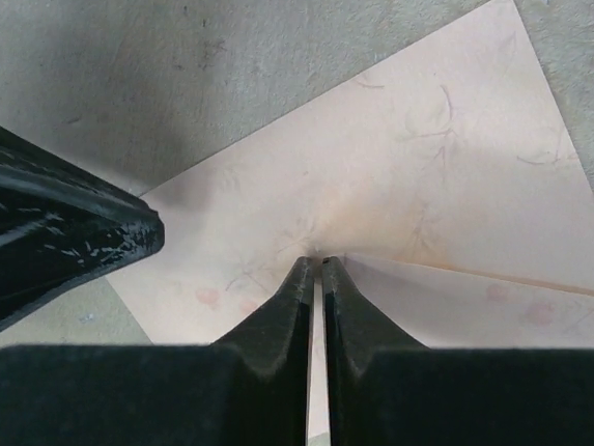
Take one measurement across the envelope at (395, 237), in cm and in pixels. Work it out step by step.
Physical size ≈ 16.1 cm
Opposite edges: (152, 339), (579, 162)
Size in pixels = √((579 − 152)² + (339 − 162)²) = 462 px
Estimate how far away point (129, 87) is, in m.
0.143
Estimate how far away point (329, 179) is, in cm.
14.4
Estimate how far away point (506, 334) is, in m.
0.153
